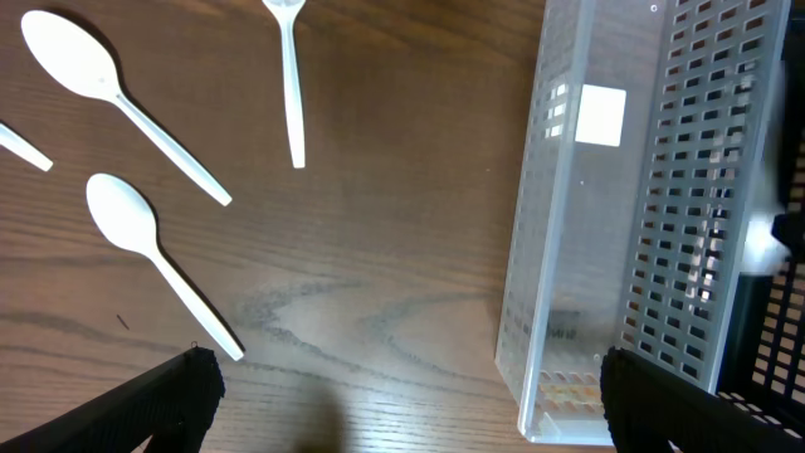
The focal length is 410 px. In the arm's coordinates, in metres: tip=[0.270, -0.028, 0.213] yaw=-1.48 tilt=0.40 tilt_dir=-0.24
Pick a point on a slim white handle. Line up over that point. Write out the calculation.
Slim white handle: at (164, 140)
Going straight down, the gripper lands at: (363, 248)
Error right in the image ≈ -0.143 m
Error up in the image ≈ 0.079 m
Image right, in the arm's axes = (cos(yaw), sin(yaw)) = (cos(-1.48), sin(-1.48)) = (0.091, -0.996)
Image up, in the arm's axes = (-sin(yaw), cos(yaw)) = (0.996, 0.091)
Move = error right × image right + error up × image up = -0.143 × (0.091, -0.996) + 0.079 × (0.996, 0.091) = (0.066, 0.150) m
Target = tip + move = (0.270, -0.028) + (0.066, 0.150) = (0.336, 0.122) m
Distance to move = √(0.066² + 0.150²) = 0.164 m
Already lined up (within 0.02 m)? 0.164 ≥ 0.02, so no
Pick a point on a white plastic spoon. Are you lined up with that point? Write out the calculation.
White plastic spoon: at (18, 145)
Going straight down, the gripper lands at: (363, 248)
Error right in the image ≈ -0.238 m
Error up in the image ≈ 0.073 m
Image right, in the arm's axes = (cos(yaw), sin(yaw)) = (cos(-1.48), sin(-1.48)) = (0.091, -0.996)
Image up, in the arm's axes = (-sin(yaw), cos(yaw)) = (0.996, 0.091)
Move = error right × image right + error up × image up = -0.238 × (0.091, -0.996) + 0.073 × (0.996, 0.091) = (0.051, 0.244) m
Target = tip + move = (0.270, -0.028) + (0.051, 0.244) = (0.321, 0.216) m
Distance to move = √(0.051² + 0.244²) = 0.249 m
Lined up (within 0.02 m)? 0.249 ≥ 0.02, so no
